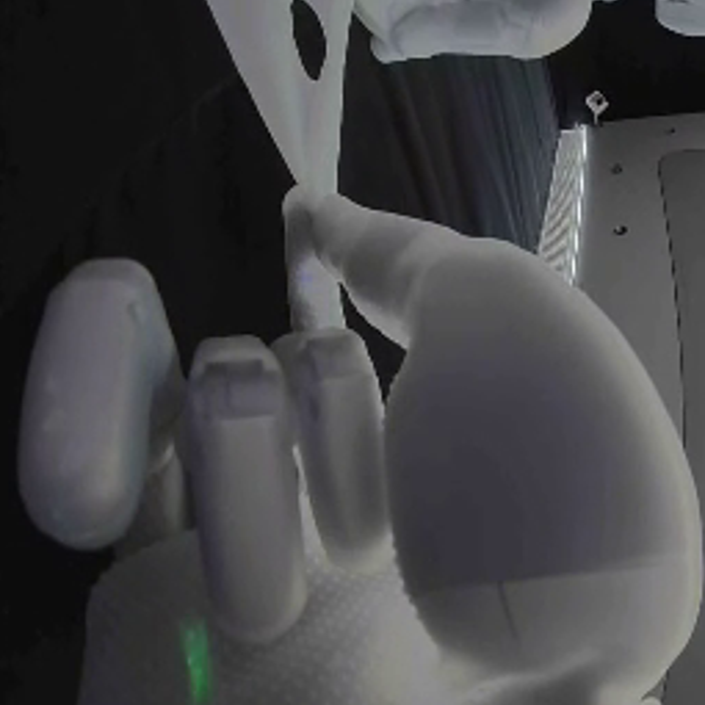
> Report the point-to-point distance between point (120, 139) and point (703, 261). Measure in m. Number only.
2.28
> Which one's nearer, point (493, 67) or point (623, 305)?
point (493, 67)
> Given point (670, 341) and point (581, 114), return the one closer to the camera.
point (670, 341)
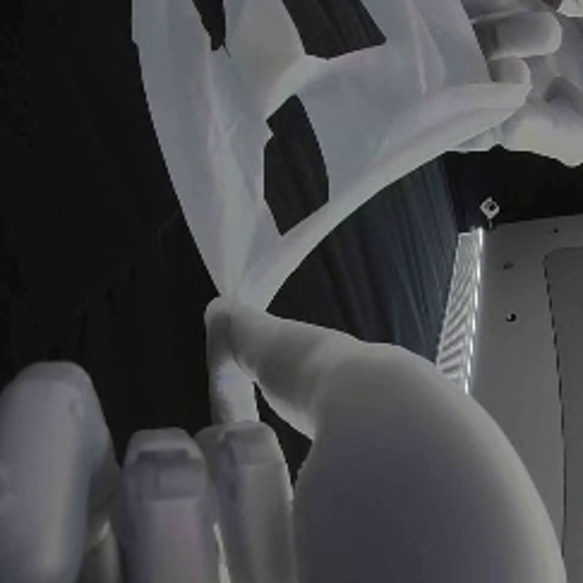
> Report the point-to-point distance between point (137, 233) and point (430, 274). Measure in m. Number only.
1.72
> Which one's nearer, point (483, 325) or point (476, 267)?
point (483, 325)
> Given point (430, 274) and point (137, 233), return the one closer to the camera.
point (137, 233)
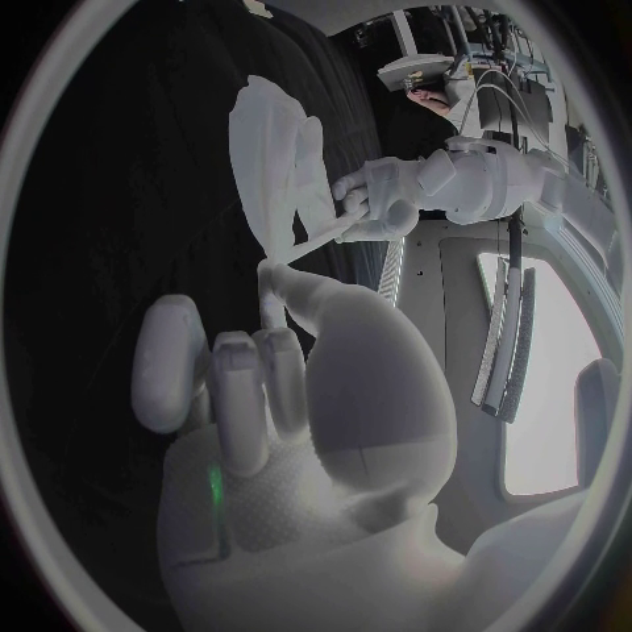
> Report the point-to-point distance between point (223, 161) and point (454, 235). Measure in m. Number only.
2.84
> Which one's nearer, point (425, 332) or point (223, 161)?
point (223, 161)
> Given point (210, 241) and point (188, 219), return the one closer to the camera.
point (188, 219)
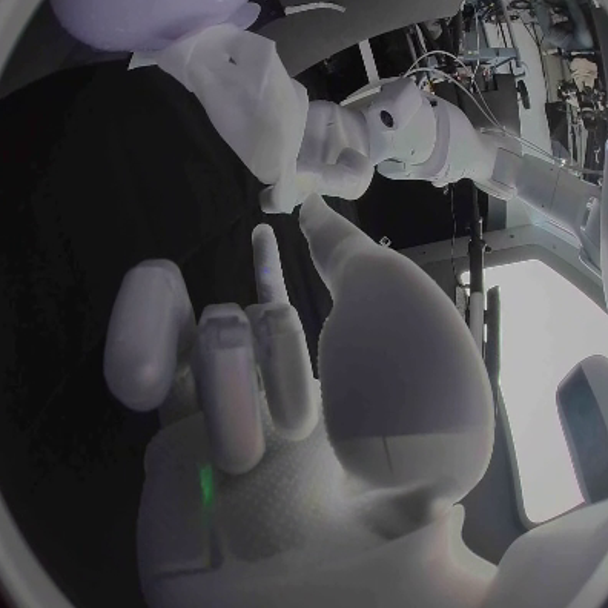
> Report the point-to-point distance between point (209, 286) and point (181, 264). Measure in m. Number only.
0.12
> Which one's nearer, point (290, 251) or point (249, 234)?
point (249, 234)
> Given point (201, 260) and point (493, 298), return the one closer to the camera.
point (493, 298)
